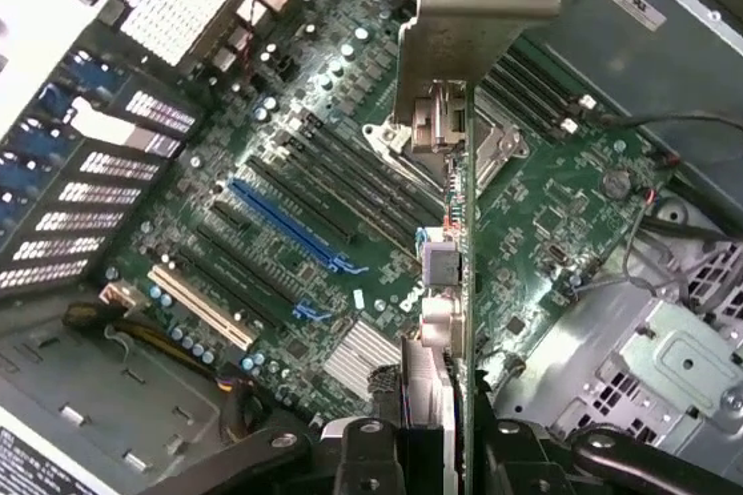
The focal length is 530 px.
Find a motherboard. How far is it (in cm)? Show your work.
Position in the image: (272, 257)
Edge pixels: (200, 76), (543, 337)
Size in the image = √((543 − 200)² + (337 − 76)²) = 431 px
True size ≈ 30.2 cm
Depth = focal length × true size / size in the image = 530 × 30.2 / 431 = 37.1 cm
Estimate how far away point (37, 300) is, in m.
0.32
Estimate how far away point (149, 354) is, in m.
0.35
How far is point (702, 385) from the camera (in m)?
0.30
